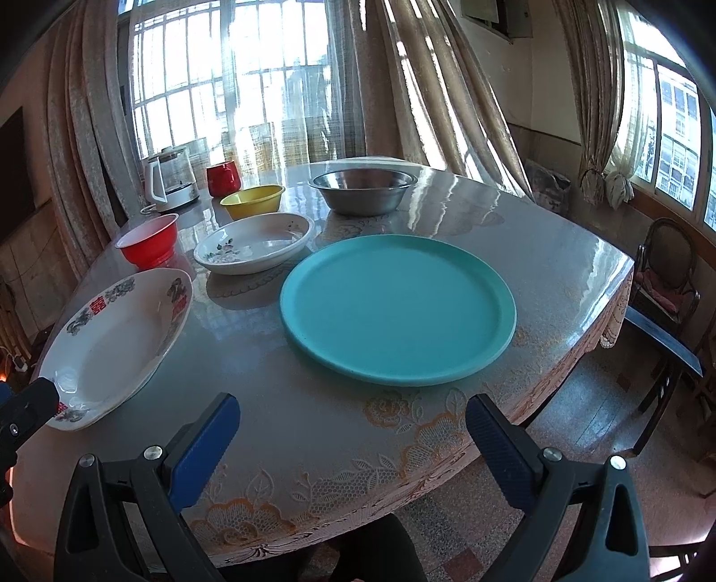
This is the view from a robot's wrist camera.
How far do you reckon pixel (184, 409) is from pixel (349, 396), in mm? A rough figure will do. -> They're about 115 mm apart.
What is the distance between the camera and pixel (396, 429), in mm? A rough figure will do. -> That's 147 mm.
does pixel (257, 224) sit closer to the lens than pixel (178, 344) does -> No.
